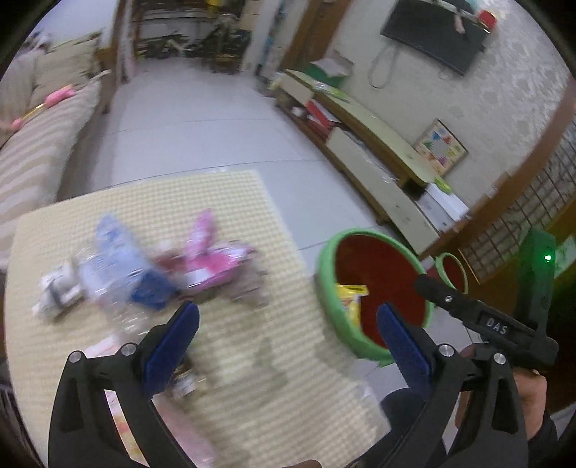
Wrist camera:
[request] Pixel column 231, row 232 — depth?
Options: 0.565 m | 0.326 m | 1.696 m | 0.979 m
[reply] 0.326 m
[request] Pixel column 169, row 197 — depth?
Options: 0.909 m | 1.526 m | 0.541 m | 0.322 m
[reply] 0.322 m
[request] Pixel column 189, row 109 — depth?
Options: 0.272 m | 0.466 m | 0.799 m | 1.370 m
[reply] 1.370 m
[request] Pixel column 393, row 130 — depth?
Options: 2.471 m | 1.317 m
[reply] 1.317 m
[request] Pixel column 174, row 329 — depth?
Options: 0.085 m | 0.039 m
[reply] 0.085 m
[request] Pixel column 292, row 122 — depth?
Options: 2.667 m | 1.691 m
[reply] 1.691 m
